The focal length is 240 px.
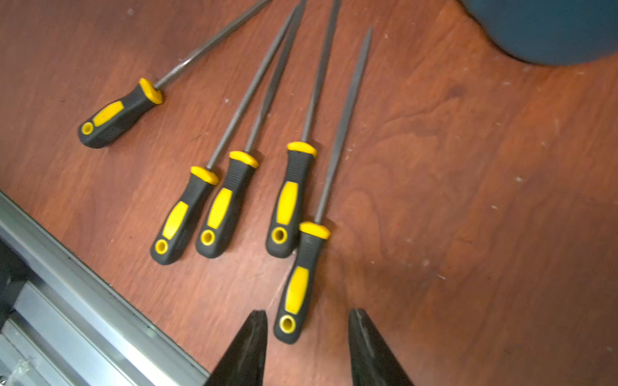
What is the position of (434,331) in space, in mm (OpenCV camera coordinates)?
(67, 68, 125)

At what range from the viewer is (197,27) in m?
0.169

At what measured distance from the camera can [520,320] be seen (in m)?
0.118

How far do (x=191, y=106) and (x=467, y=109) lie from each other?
0.173 meters

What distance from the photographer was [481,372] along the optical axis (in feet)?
0.392

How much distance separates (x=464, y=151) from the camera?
130 millimetres

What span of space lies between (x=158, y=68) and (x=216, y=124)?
0.206 feet

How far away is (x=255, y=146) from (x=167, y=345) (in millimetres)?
132

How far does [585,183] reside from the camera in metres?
0.118

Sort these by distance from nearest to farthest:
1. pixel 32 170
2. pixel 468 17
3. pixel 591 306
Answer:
pixel 591 306
pixel 468 17
pixel 32 170

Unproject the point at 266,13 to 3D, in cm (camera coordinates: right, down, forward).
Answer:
(-2.8, -11.2, 15.9)

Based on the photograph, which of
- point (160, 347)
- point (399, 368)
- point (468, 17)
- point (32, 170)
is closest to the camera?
point (399, 368)

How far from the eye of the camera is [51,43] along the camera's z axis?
7.64 inches

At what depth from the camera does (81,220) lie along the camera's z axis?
173mm

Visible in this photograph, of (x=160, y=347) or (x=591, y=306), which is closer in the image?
(x=591, y=306)

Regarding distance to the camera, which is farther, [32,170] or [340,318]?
[32,170]

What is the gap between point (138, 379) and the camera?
15.5cm

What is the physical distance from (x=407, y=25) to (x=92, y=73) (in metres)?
0.229

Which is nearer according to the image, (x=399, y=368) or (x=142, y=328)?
(x=399, y=368)

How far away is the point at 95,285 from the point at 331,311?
0.543 feet

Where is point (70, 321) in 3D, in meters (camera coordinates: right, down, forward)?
(-0.168, 0.084, 0.170)

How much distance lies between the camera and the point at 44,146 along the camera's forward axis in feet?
0.608

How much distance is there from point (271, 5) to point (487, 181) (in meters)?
0.168
